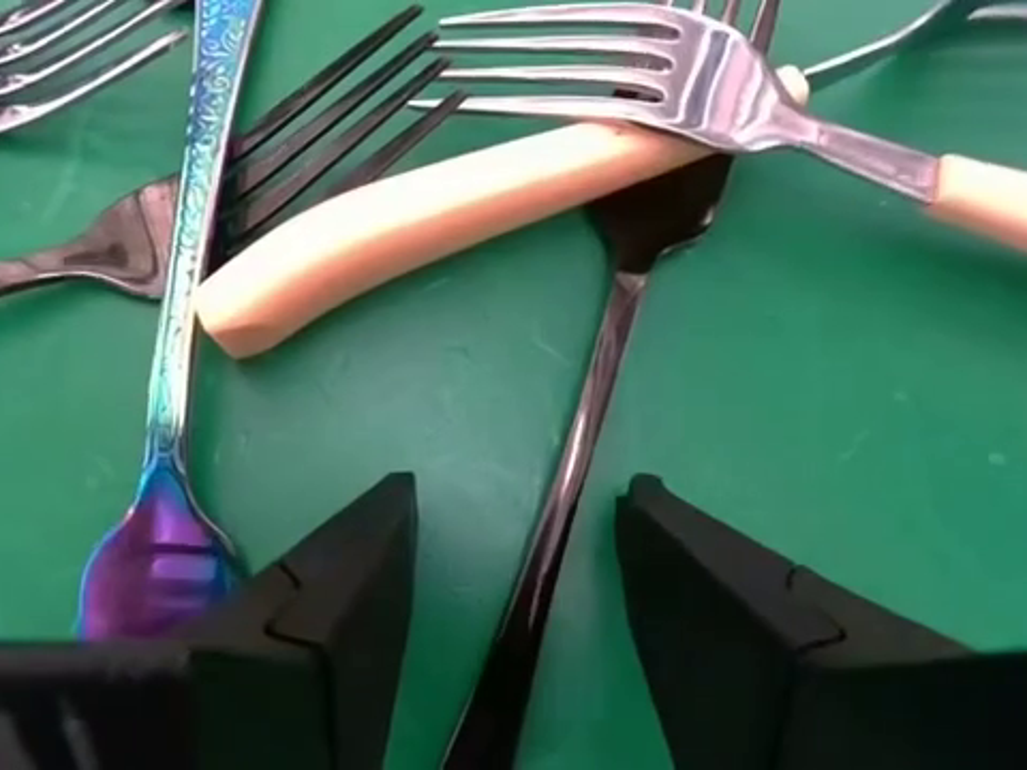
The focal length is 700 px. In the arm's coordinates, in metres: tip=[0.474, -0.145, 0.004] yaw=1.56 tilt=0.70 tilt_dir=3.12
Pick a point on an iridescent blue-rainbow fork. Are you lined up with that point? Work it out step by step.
Iridescent blue-rainbow fork: pixel (187, 281)
Spot straight below the gripper: (513, 507)
Error right in the image ≈ -0.054 m
Error up in the image ≈ 0.035 m
Image right, in the arm's axes = (cos(yaw), sin(yaw)) = (cos(1.56), sin(1.56)) = (0.011, 1.000)
Image up, in the arm's axes = (-sin(yaw), cos(yaw)) = (-1.000, 0.011)
Move = error right × image right + error up × image up = -0.054 × (0.011, 1.000) + 0.035 × (-1.000, 0.011) = (-0.036, -0.054) m
Goal = tip + move = (0.474, -0.145) + (-0.036, -0.054) = (0.438, -0.199) m
Length of the move = √((-0.036)² + (-0.054)²) = 0.065 m
Lined up (within 0.02 m)? 0.065 ≥ 0.02, so no
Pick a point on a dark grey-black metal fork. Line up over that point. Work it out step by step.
Dark grey-black metal fork: pixel (580, 452)
Spot straight below the gripper: (513, 507)
Error right in the image ≈ 0.010 m
Error up in the image ≈ 0.009 m
Image right, in the arm's axes = (cos(yaw), sin(yaw)) = (cos(1.56), sin(1.56)) = (0.011, 1.000)
Image up, in the arm's axes = (-sin(yaw), cos(yaw)) = (-1.000, 0.011)
Move = error right × image right + error up × image up = 0.010 × (0.011, 1.000) + 0.009 × (-1.000, 0.011) = (-0.009, 0.010) m
Goal = tip + move = (0.474, -0.145) + (-0.009, 0.010) = (0.465, -0.135) m
Length of the move = √((-0.009)² + 0.010²) = 0.013 m
Lined up already (within 0.02 m)? 0.013 < 0.02, so yes
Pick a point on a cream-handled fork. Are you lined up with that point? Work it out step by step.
Cream-handled fork: pixel (463, 195)
Spot straight below the gripper: (513, 507)
Error right in the image ≈ -0.009 m
Error up in the image ≈ 0.045 m
Image right, in the arm's axes = (cos(yaw), sin(yaw)) = (cos(1.56), sin(1.56)) = (0.011, 1.000)
Image up, in the arm's axes = (-sin(yaw), cos(yaw)) = (-1.000, 0.011)
Move = error right × image right + error up × image up = -0.009 × (0.011, 1.000) + 0.045 × (-1.000, 0.011) = (-0.045, -0.009) m
Goal = tip + move = (0.474, -0.145) + (-0.045, -0.009) = (0.429, -0.154) m
Length of the move = √((-0.045)² + (-0.009)²) = 0.046 m
Lined up (within 0.02 m)? 0.046 ≥ 0.02, so no
